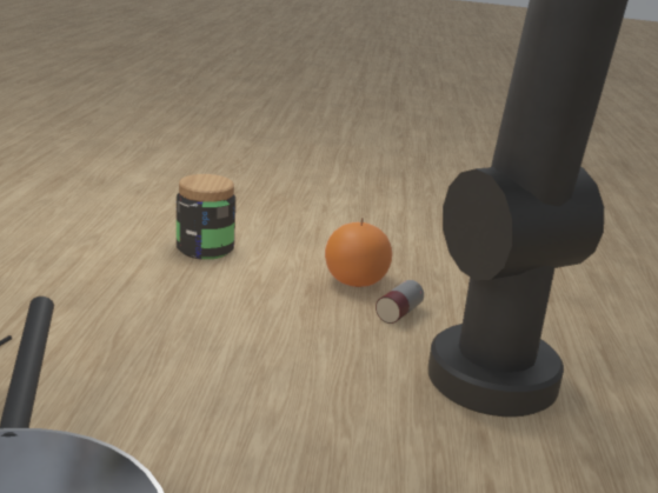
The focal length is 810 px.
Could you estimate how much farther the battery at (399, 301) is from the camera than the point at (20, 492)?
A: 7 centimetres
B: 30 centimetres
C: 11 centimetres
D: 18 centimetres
B
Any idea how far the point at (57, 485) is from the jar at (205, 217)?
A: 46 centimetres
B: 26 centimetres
A
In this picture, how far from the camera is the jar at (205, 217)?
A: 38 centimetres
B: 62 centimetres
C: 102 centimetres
C
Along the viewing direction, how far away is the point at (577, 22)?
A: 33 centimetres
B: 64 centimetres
B
